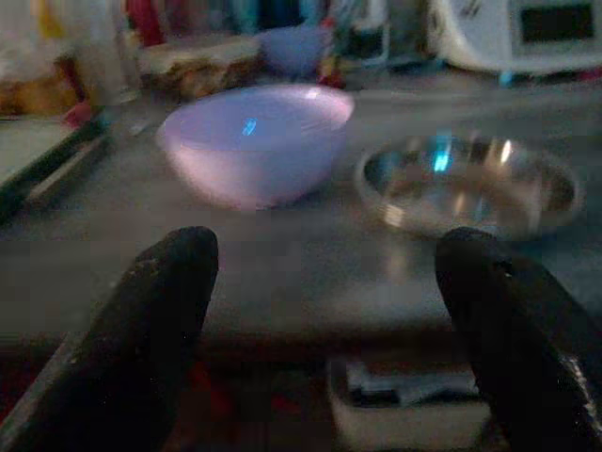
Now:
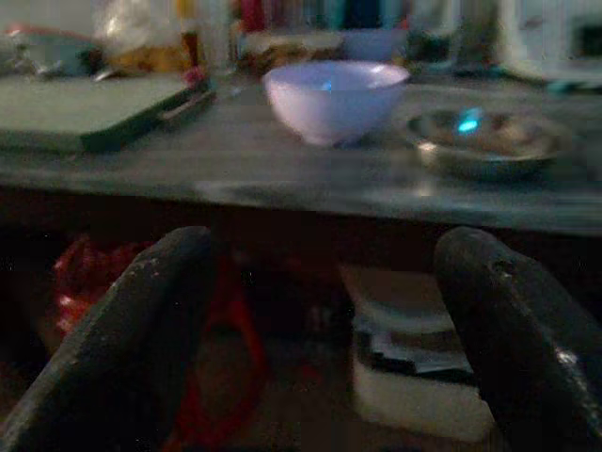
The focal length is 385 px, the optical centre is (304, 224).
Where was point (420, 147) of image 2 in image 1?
[392, 214]
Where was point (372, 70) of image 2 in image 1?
[306, 96]
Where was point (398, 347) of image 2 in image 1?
[378, 378]
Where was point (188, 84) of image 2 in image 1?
[69, 130]
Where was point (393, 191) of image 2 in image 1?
[366, 286]
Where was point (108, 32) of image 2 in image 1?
out of view
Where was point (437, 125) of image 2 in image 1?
[402, 165]
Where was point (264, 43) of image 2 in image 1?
[166, 61]
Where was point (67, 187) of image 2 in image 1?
out of view
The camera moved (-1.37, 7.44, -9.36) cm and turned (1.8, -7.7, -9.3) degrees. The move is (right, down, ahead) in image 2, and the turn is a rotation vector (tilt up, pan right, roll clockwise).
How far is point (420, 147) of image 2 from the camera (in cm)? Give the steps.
Same point in image 1: (392, 214)
Lens distortion: small
Without the rotation = (392, 214) rotated by (-1.8, 7.7, 9.3) degrees = (448, 245)
Parallax in y = 245 - 147 = 98 px
Pixels from centre = 245 - 224 = 21 px
Depth = (focal length * move down - pixels from centre * move ahead) / parallax = (385 * 7.44 - 21 * (-9.36)) / 98 = (2864.4 - (-196.56)) / 98 = 3060.96 / 98 = 31.2 cm
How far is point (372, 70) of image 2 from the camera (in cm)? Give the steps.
Same point in image 1: (306, 96)
Lens distortion: small
Without the rotation = (306, 96) rotated by (-1.8, 7.7, 9.3) degrees = (377, 114)
Parallax in y = 114 - 70 = 44 px
Pixels from centre = 114 - 224 = -110 px
Depth = (focal length * move down - pixels from centre * move ahead) / parallax = (385 * 7.44 - (-110) * (-9.36)) / 44 = (2864.4 - 1029.6) / 44 = 1834.8 / 44 = 41.7 cm
